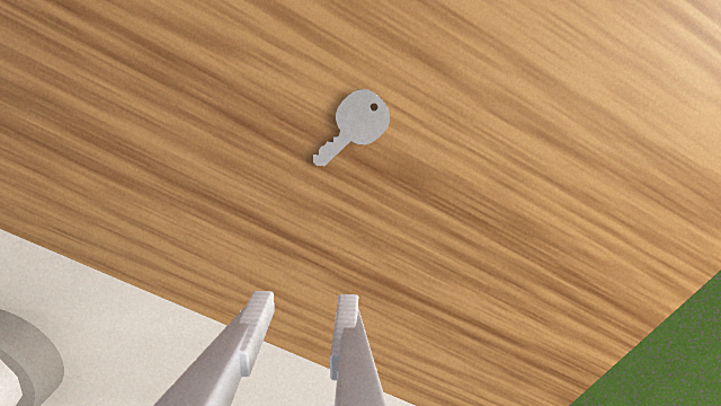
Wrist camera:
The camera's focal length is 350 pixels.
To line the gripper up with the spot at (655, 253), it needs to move 19.2 cm right.
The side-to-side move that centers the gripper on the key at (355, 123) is 1.5 cm right.
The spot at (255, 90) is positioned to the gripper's left.
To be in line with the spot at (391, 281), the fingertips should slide 3.7 cm right.
